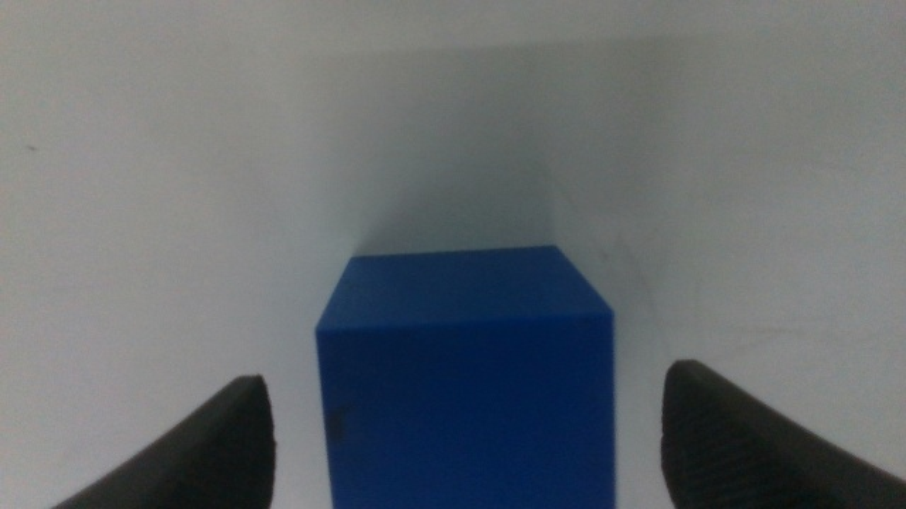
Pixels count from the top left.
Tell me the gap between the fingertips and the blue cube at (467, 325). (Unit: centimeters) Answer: About 2.4 cm
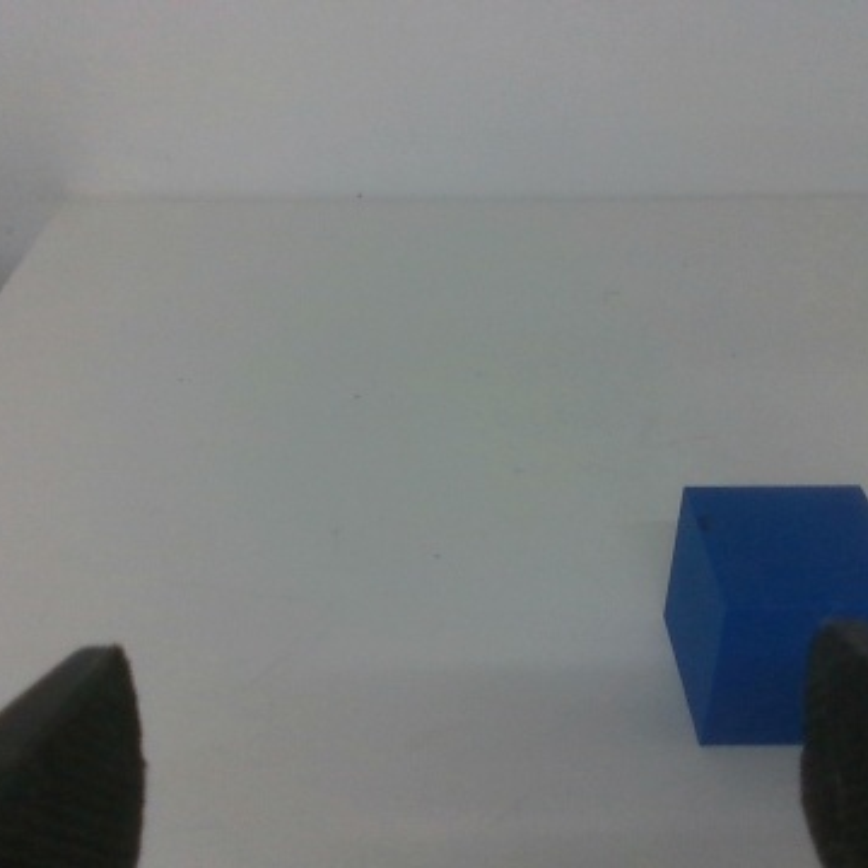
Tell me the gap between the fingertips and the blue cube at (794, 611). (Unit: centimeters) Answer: About 16.8 cm
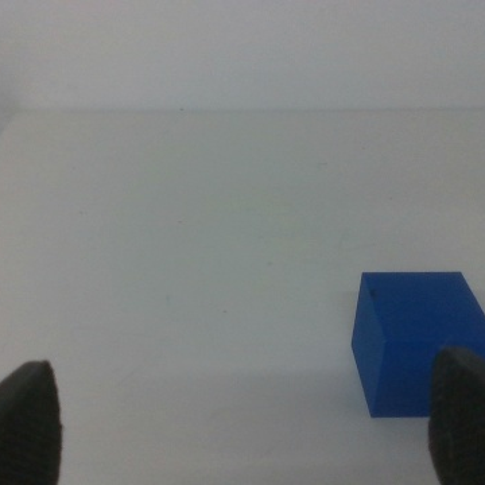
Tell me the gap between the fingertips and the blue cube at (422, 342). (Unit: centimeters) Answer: About 16.7 cm
